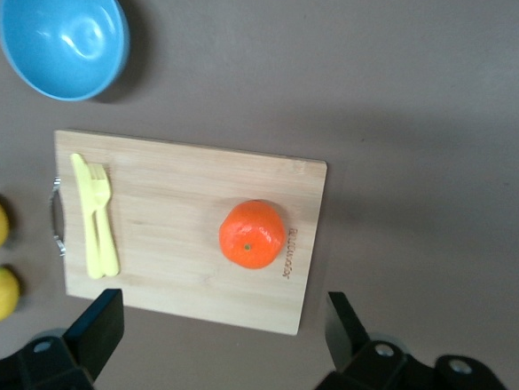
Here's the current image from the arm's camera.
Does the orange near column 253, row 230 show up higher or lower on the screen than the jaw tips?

Higher

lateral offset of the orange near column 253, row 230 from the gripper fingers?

Right by 1.7cm

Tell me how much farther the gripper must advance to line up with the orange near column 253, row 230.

19.8cm

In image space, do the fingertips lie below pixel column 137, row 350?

No

